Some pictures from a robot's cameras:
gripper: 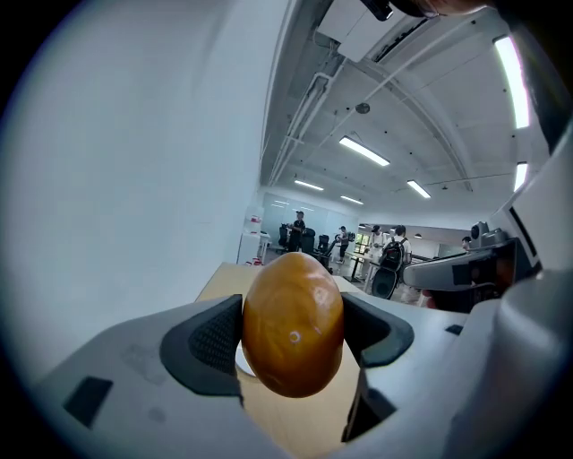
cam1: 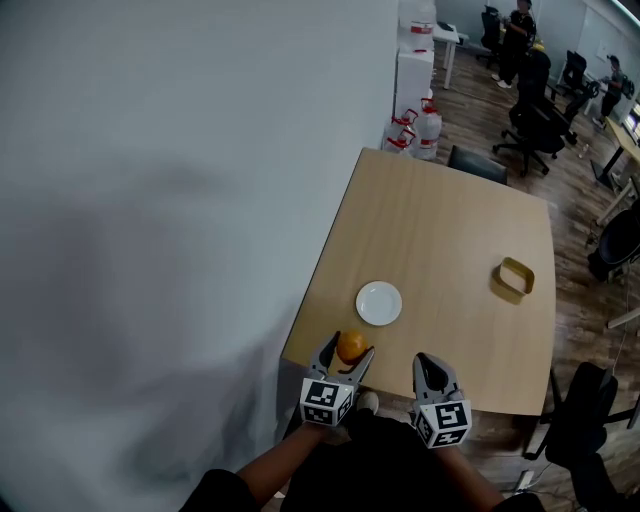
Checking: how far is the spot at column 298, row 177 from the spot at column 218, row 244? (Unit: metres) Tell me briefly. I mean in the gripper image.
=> approx 4.86 meters
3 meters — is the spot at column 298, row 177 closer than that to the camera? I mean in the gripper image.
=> no
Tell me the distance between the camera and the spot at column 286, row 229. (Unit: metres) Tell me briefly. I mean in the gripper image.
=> Roughly 4.88 meters.
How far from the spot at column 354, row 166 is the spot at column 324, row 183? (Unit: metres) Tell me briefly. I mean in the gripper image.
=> Close to 1.37 meters.
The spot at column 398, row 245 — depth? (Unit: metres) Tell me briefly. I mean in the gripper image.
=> It's 1.46 meters away.
